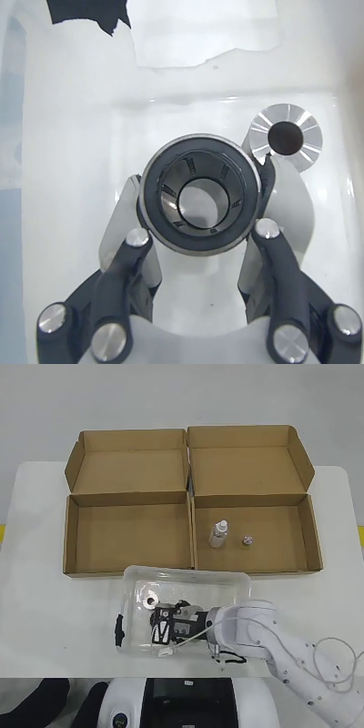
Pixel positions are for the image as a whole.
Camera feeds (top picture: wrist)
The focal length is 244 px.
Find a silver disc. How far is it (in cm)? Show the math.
Position in the image: (285, 138)
Endpoints: (249, 128), (322, 143)
Size in pixels = sqrt((322 - 249)^2 + (143 - 128)^2) = 75 px
True size: about 3.8 cm
Distance = focal length * true size / size in pixels = 244 * 3.8 / 75 = 12.4 cm
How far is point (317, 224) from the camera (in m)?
0.165
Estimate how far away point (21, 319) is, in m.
0.091
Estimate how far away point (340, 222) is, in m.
0.165
